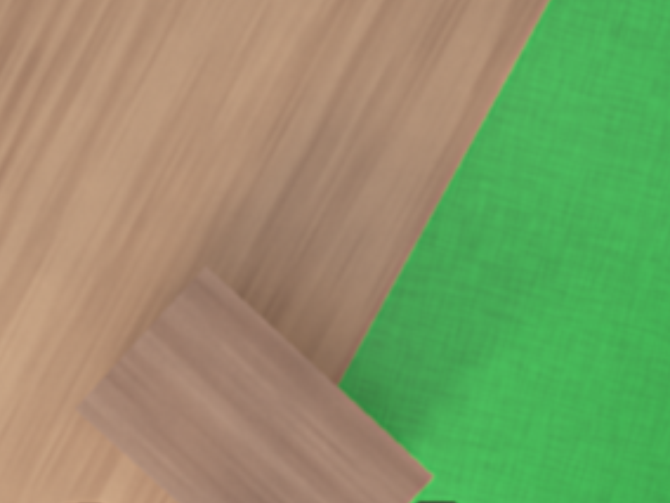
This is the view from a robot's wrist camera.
nearer item, point (x=421, y=412) vs point (x=300, y=412):
Point (x=300, y=412).
direct distance point (x=173, y=57)–the block located at (x=253, y=440):
142 mm.
closer one (point (x=248, y=468), point (x=206, y=159)):
Point (x=248, y=468).
camera depth of the block located at (x=253, y=440):
239 mm.
point (x=470, y=435) z distance from camera:
291 mm.
point (x=31, y=116) distance from lens:
272 mm.
distance between point (x=31, y=116) and point (x=300, y=412):
146 mm.
